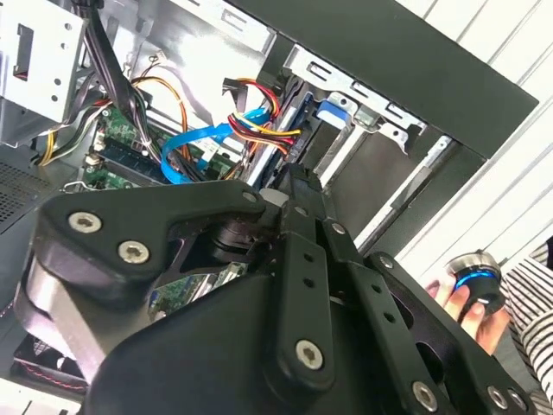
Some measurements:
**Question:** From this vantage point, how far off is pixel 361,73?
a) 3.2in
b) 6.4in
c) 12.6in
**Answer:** b

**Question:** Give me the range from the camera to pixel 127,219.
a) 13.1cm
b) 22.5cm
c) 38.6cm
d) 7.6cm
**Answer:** d

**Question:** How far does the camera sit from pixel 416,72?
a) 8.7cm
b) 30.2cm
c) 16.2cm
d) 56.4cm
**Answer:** c

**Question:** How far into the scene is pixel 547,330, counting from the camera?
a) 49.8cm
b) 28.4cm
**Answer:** a

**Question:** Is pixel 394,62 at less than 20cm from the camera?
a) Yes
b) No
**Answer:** a

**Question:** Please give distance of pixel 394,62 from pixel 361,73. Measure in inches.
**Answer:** 0.6in

